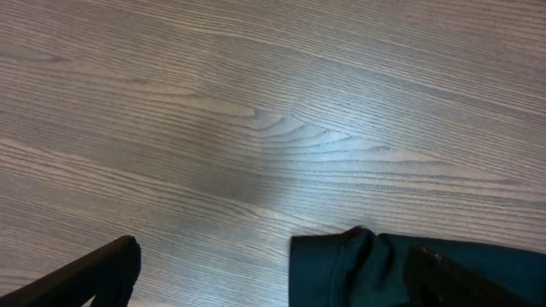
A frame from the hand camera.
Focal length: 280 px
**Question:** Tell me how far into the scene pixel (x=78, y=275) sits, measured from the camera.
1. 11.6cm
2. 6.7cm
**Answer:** 2. 6.7cm

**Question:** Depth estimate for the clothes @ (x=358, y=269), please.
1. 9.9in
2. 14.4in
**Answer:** 2. 14.4in

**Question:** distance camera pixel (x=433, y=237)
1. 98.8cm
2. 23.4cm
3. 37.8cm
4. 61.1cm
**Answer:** 3. 37.8cm

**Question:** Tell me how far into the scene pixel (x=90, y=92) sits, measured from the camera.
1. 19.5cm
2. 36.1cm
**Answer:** 2. 36.1cm

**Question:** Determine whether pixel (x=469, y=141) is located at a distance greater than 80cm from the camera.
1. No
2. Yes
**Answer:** 1. No

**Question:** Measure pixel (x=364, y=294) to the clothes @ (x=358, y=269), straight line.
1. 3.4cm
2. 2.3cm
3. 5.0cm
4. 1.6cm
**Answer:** 1. 3.4cm

